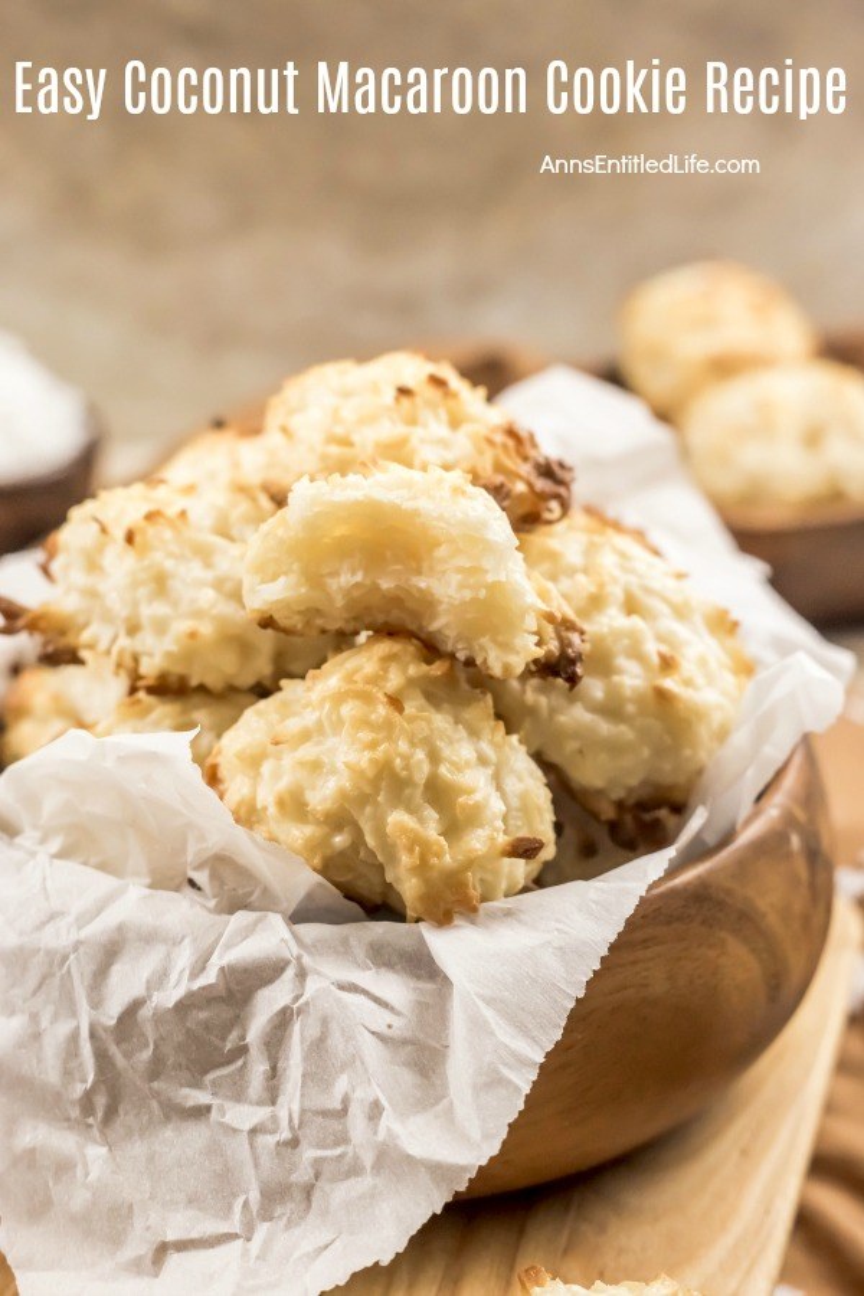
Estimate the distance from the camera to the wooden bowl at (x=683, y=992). Approximately 439 millimeters.
